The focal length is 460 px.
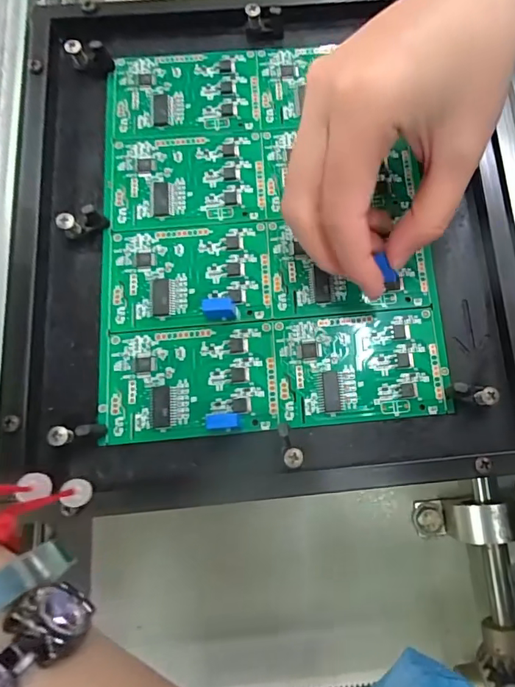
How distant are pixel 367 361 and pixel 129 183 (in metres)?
0.147

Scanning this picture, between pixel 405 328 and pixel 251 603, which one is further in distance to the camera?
pixel 251 603

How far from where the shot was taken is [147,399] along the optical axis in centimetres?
21.6

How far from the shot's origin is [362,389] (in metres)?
0.200

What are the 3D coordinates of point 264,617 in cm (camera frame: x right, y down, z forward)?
(0.8, 16.8, 28.2)

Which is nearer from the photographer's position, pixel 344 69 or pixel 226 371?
pixel 344 69

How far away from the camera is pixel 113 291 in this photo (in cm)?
23.1

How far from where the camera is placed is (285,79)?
24.6 centimetres

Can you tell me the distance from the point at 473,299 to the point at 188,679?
27.2 cm

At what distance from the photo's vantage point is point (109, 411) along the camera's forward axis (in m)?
0.218

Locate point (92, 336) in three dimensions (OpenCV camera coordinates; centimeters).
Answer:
(-7.2, -0.2, 22.9)

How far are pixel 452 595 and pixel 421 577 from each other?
2.1cm

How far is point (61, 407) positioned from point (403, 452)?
151 mm

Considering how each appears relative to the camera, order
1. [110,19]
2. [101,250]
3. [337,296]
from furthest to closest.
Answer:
[110,19], [101,250], [337,296]

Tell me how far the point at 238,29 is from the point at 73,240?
0.145 meters

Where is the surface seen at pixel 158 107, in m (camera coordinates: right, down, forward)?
(-0.047, -0.121, 0.252)

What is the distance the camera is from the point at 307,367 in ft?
0.678

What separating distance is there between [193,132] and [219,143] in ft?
0.049

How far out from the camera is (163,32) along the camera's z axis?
264 millimetres

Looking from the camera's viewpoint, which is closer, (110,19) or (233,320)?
(233,320)

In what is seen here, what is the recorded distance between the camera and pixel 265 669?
0.275 meters

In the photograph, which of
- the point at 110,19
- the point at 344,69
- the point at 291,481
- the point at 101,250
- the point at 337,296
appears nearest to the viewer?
the point at 344,69

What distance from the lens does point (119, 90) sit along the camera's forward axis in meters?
0.259
